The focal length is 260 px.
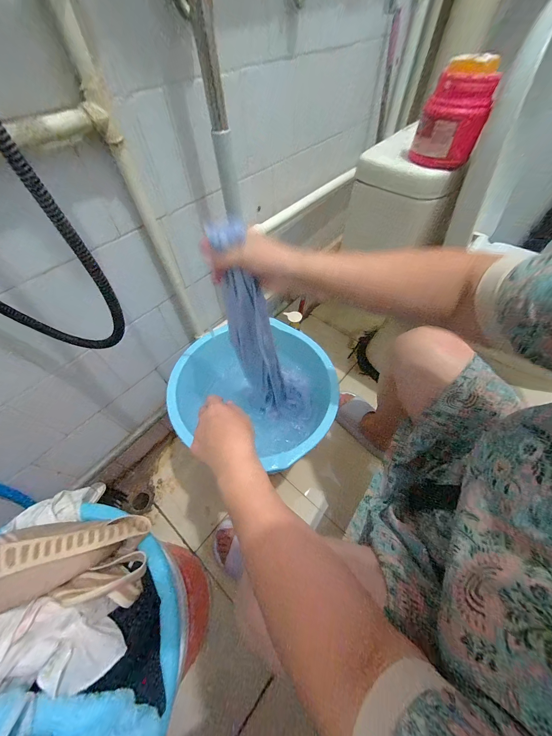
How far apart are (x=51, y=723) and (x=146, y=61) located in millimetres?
711

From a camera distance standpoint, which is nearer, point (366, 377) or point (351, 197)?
point (351, 197)

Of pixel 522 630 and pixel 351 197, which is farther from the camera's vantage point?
pixel 351 197

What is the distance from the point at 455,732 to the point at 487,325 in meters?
0.304

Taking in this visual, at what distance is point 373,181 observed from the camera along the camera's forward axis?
1.676ft

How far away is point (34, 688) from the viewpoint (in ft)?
0.730

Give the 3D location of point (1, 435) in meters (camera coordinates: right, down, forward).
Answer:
(-0.483, 0.119, 0.456)

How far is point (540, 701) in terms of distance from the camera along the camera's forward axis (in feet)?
0.501

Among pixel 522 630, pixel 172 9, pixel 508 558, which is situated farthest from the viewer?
pixel 172 9

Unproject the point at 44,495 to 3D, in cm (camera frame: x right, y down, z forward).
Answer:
(-49.5, 27.2, 55.4)

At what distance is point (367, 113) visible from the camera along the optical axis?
2.416 ft

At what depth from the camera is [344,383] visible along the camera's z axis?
96.6 centimetres

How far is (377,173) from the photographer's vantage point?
1.639 feet

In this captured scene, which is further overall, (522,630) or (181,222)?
(181,222)

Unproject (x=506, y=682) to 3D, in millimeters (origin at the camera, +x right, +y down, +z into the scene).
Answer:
(150, 205, 169)

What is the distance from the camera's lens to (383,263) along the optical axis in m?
0.313

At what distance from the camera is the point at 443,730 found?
159mm

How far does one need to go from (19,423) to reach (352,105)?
108.8cm

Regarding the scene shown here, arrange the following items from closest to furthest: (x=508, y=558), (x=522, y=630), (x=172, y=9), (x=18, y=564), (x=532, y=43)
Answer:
(x=522, y=630)
(x=508, y=558)
(x=18, y=564)
(x=172, y=9)
(x=532, y=43)

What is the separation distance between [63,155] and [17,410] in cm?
41.1

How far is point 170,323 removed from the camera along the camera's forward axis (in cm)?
59.7

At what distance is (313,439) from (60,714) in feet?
1.310

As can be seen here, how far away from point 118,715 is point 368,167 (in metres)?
0.818
